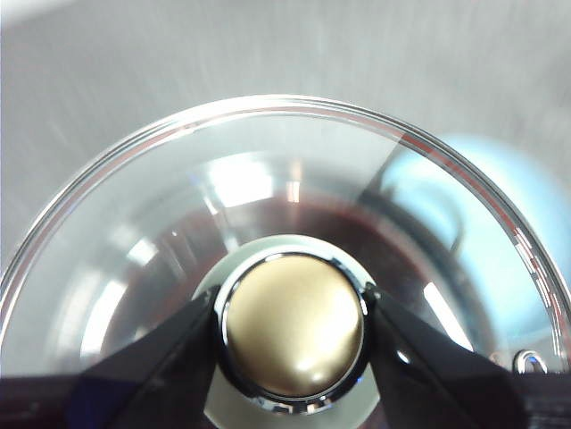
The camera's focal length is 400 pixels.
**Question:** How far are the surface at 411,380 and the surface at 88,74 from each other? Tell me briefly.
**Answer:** That's roughly 44.7 centimeters.

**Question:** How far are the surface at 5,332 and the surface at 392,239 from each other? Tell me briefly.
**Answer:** That's roughly 18.6 centimeters.

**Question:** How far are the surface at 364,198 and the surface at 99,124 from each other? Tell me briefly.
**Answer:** That's roughly 31.0 centimeters.

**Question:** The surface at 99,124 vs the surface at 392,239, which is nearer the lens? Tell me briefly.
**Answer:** The closer one is the surface at 392,239.

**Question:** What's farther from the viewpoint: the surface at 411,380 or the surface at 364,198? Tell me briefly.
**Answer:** The surface at 364,198 lies farther out.

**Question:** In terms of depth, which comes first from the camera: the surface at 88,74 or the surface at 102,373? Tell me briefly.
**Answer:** Pretty sure it's the surface at 102,373.

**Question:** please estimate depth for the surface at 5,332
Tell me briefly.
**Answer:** Estimated at 18.0 centimeters.

